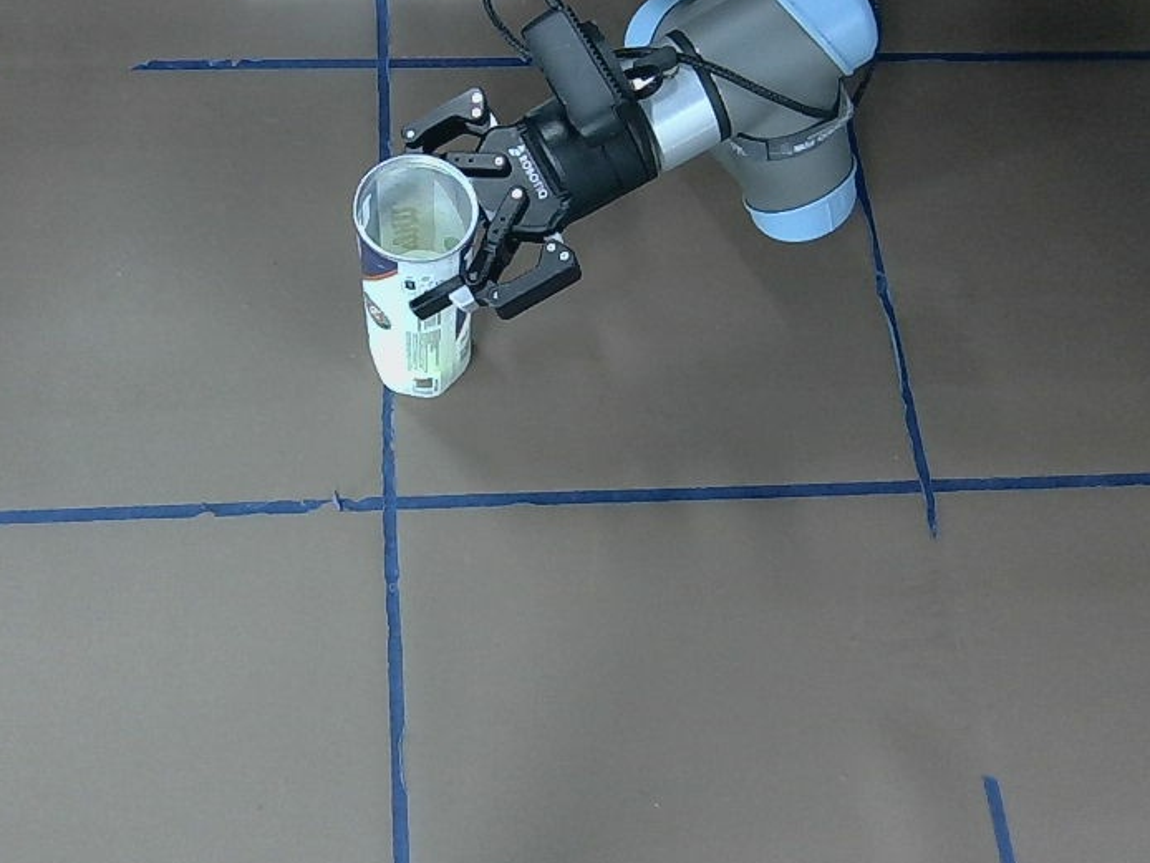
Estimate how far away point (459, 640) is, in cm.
80.0
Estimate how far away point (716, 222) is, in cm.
94.3
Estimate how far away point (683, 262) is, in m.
0.927
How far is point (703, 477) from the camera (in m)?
0.853
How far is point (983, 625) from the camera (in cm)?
81.6
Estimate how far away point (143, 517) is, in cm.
82.0
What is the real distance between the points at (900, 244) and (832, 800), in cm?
44.6
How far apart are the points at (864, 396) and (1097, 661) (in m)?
0.245
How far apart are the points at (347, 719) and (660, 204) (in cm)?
48.1
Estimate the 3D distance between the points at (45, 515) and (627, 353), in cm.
44.8
